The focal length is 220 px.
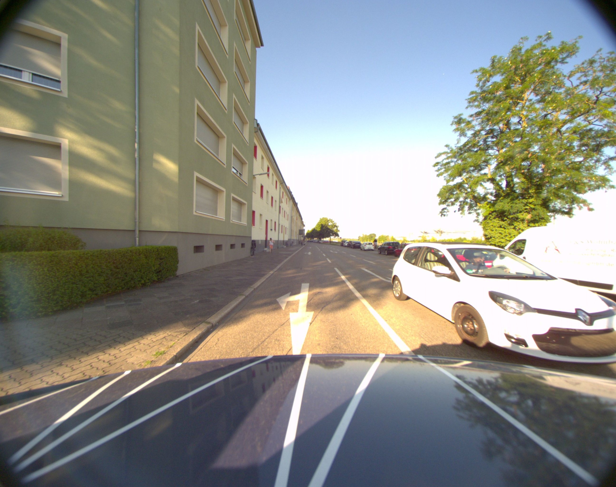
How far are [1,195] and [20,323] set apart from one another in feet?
16.0

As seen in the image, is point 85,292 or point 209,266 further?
point 209,266

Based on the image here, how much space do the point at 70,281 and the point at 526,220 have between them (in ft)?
79.3

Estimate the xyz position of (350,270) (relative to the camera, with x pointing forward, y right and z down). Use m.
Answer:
(11.53, 2.18, 1.33)

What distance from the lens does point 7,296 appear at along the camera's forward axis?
3370 mm

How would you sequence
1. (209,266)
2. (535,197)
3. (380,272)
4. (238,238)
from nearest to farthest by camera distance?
(209,266) < (380,272) < (238,238) < (535,197)

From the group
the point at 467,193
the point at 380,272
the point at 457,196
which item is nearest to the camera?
the point at 380,272

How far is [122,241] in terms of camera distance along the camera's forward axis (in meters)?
6.86

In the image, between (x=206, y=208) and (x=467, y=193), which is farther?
(x=467, y=193)

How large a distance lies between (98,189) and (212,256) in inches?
195

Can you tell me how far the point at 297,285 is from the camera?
7.93 meters

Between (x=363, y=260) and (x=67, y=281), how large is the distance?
52.1 ft

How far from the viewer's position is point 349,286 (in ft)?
24.8

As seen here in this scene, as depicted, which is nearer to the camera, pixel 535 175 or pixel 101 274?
pixel 101 274

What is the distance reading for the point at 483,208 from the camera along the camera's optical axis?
1778cm

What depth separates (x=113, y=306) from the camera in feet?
16.0

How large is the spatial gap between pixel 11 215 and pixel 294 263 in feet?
37.9

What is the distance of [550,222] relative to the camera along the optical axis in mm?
15629

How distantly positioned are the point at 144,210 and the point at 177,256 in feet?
6.02

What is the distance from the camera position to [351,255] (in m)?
23.5

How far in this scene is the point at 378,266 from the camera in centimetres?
1389

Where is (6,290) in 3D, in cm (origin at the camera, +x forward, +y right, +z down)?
(336, -470, 70)

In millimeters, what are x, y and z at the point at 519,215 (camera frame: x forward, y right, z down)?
(16184, 15716, -2259)
